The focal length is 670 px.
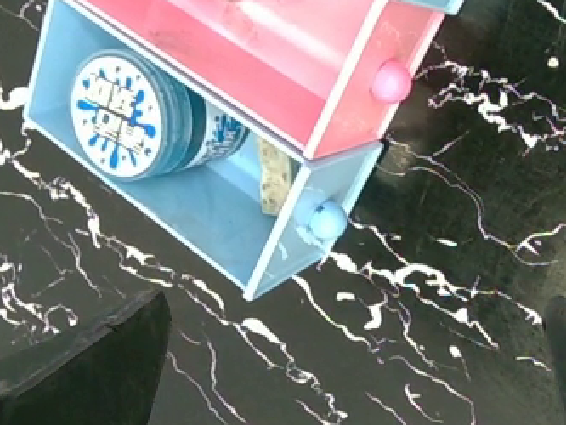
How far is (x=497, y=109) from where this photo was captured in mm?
310

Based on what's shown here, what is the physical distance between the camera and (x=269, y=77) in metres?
0.348

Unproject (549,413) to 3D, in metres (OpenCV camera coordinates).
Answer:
(0.136, 0.103, 0.322)

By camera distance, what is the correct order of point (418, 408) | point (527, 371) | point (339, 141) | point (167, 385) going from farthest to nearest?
point (167, 385) > point (418, 408) > point (527, 371) > point (339, 141)

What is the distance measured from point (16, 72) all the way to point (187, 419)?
26.2 cm

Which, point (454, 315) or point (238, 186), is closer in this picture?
point (454, 315)

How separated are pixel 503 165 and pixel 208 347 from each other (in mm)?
223

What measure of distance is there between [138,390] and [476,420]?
0.260 m

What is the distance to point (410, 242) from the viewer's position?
0.345 m

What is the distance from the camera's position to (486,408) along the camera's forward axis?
0.340 m

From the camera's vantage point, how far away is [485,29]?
12.05 inches

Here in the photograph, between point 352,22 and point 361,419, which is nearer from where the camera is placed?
point 352,22

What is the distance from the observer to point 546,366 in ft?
1.046

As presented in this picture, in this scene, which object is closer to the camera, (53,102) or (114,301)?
(53,102)

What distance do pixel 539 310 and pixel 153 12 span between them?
253mm

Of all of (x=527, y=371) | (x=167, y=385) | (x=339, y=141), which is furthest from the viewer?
(x=167, y=385)

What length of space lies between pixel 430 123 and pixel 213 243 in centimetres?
12.4

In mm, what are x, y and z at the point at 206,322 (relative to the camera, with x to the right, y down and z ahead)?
(-47, 70, 429)

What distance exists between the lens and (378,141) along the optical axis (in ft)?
1.104

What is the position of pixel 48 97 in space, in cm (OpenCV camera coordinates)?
(-12.5, -6.2, 37.5)

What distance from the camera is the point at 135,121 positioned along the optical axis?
32.8 centimetres

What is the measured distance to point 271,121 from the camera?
297 millimetres

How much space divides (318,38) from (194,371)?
0.229 meters
